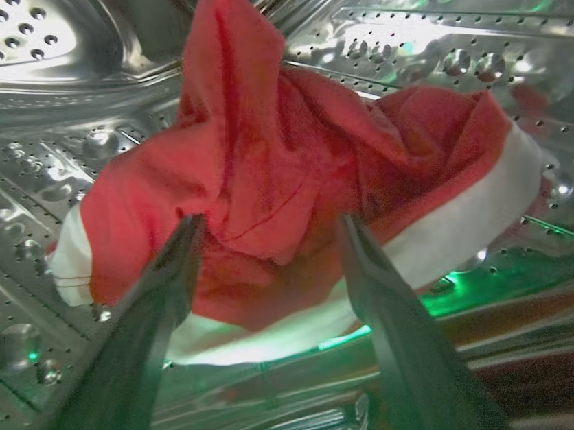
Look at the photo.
Please report the distance between the lens and pixel (314,29).
26.1 cm.
Who is nearer to the camera, pixel (565,55) or pixel (214,84)?
Pixel (214,84).
please estimate depth for pixel (552,81)
16.0 cm.
Pixel (383,309) nearer to the lens than pixel (208,197)?
Yep.
Estimate the real-world distance between pixel (383,309) and pixel (565,55).
16.7 cm.
